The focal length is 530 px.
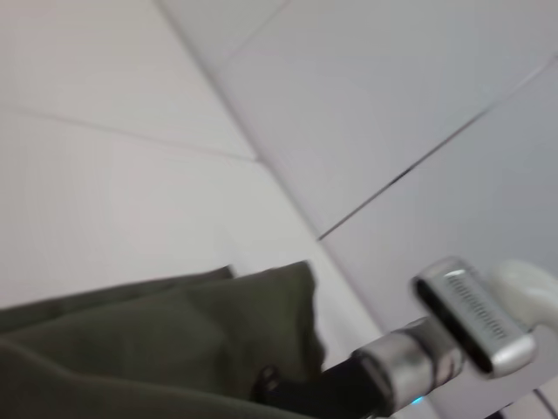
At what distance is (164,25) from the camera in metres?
1.03

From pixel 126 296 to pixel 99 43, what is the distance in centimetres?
43.7

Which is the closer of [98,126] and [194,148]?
[98,126]

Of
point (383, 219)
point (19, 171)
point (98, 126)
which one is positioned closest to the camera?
point (19, 171)

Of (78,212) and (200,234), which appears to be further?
(200,234)

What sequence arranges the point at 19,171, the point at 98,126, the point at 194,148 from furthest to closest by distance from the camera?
the point at 194,148, the point at 98,126, the point at 19,171

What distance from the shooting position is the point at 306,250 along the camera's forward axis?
861 millimetres

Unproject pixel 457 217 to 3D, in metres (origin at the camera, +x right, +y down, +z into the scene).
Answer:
(0.294, 0.007, 0.853)

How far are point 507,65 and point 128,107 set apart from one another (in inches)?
22.35

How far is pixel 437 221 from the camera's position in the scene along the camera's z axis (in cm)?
86.6

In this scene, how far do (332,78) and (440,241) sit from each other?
0.34 meters

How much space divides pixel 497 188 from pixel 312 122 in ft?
1.08

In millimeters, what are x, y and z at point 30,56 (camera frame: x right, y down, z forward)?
(-256, -165, 566)

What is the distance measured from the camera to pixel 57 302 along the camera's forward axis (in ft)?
1.24

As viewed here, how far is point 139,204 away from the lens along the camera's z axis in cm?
54.6

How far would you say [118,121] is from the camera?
62.8cm

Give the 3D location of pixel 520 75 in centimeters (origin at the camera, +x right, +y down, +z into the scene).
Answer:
(37.4, -20.9, 81.3)

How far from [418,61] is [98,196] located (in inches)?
23.50

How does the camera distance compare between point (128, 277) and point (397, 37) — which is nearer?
point (128, 277)

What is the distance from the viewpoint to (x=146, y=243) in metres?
0.51

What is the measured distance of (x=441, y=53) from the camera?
0.86 metres

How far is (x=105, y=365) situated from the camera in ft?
1.15

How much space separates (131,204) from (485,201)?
561mm
